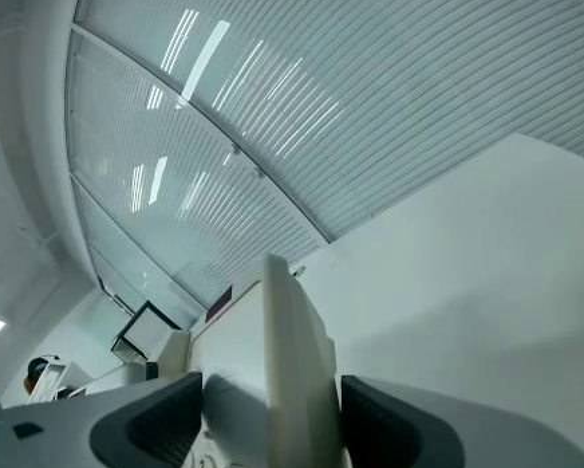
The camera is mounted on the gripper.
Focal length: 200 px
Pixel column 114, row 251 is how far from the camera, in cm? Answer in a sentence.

In this image, the depth of pixel column 114, row 251 is roughly 151.4 centimetres.

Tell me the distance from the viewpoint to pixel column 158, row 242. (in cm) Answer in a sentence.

Pixel column 158, row 242 is at a depth of 109.6 centimetres.

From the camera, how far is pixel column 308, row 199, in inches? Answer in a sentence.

Pixel column 308, row 199 appears at a camera distance of 26.1 inches.

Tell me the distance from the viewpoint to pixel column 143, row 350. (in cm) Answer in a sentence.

Along the camera's viewing axis, pixel column 143, row 350 is 122.4 centimetres out.

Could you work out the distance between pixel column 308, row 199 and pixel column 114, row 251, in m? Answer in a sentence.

Measured point to point, pixel column 308, row 199 and pixel column 114, row 251 are 1.953 metres apart.

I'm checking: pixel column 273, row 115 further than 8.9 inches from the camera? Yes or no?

Yes.

